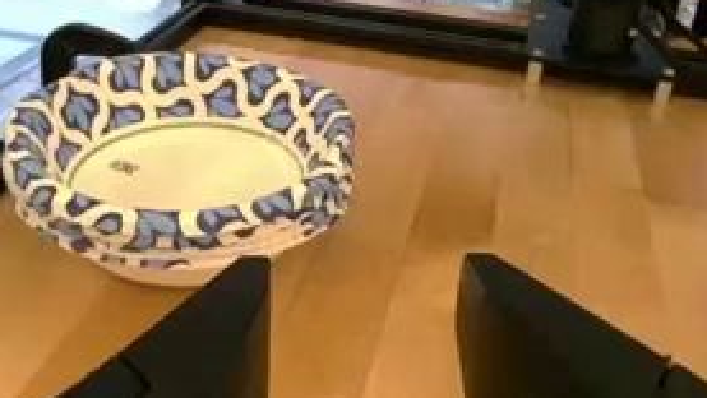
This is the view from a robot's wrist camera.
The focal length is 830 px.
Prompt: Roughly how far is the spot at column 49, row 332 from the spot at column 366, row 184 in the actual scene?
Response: roughly 0.230 m

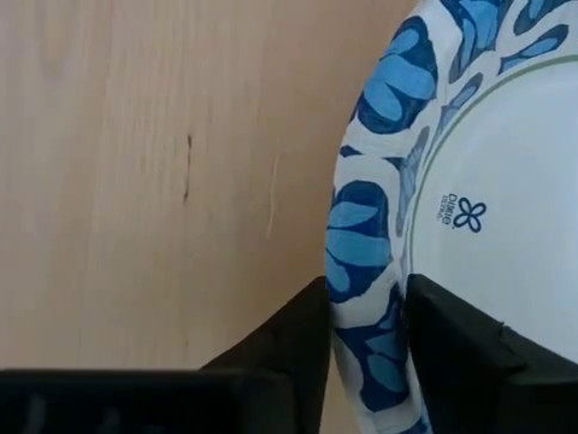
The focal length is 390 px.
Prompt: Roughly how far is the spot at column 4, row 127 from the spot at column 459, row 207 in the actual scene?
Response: roughly 0.144 m

